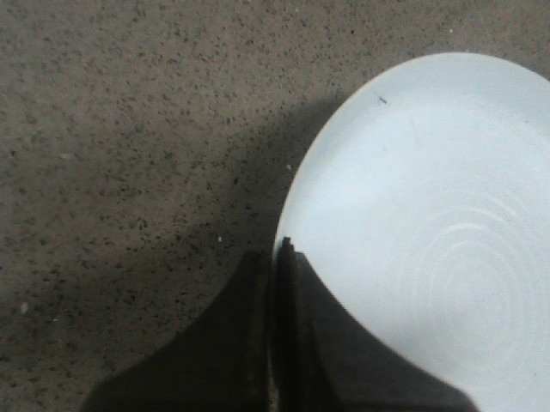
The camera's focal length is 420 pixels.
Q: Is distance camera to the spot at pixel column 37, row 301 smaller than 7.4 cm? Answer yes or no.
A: no
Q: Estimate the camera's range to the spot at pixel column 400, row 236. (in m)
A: 0.17 m
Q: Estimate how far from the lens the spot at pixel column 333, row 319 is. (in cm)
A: 8 cm
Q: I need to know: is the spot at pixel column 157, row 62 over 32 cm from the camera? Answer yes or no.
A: no
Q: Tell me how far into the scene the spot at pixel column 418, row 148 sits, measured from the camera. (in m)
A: 0.18 m
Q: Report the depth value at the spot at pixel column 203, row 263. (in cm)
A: 18 cm
